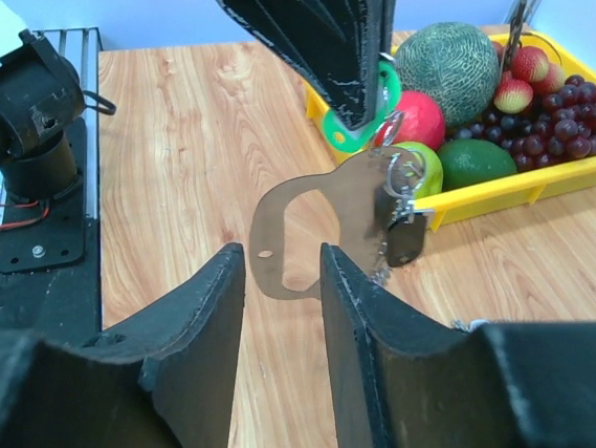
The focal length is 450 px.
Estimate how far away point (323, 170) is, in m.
0.50
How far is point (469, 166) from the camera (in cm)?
43.9
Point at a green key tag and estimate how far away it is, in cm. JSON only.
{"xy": [348, 141], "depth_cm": 19.3}
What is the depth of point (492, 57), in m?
0.47
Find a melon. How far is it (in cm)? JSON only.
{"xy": [446, 57], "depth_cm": 47.1}
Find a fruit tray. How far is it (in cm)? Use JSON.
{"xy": [456, 205], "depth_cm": 40.2}
